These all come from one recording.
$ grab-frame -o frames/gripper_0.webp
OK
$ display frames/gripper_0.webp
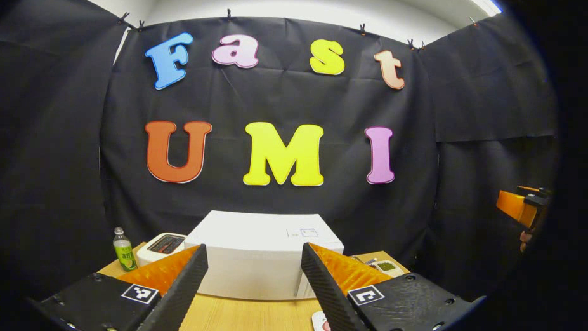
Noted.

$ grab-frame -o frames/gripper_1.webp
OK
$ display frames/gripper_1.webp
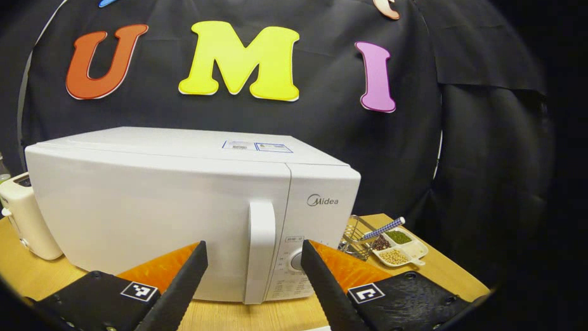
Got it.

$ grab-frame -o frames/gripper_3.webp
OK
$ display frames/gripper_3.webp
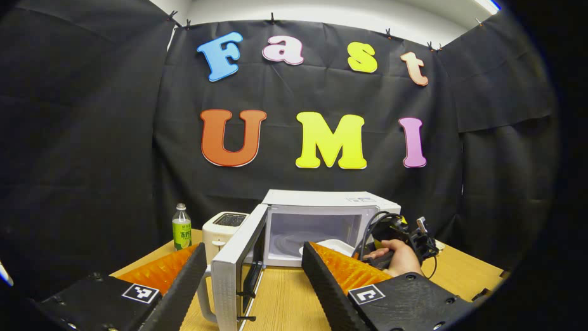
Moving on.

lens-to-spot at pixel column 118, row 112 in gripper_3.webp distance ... 56 centimetres
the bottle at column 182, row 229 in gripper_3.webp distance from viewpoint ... 51 centimetres
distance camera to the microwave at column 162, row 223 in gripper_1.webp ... 15 centimetres
